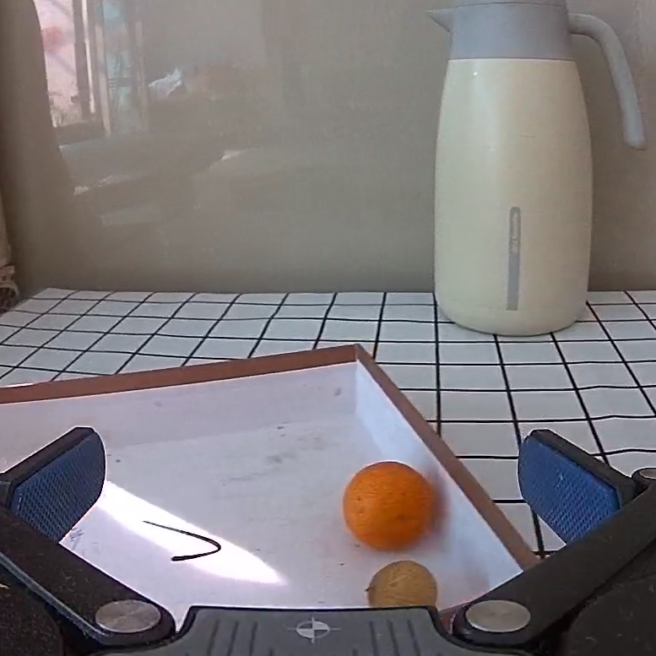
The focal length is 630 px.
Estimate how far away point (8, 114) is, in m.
0.658
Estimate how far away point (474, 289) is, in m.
0.488
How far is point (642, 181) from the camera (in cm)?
55.7
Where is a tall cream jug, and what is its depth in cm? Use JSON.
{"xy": [513, 139], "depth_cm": 44.5}
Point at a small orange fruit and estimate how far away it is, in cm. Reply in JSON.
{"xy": [387, 501], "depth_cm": 25.5}
